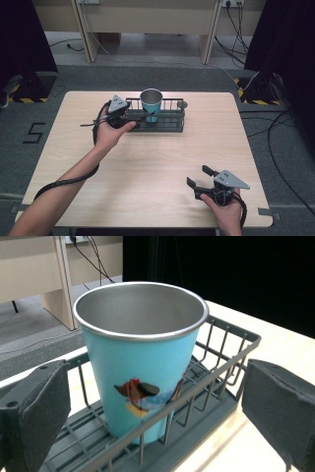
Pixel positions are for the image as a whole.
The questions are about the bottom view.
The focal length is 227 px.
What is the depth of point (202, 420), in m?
0.250
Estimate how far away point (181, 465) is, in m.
0.225
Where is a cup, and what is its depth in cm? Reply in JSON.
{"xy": [142, 359], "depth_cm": 12.8}
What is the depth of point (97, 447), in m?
0.207
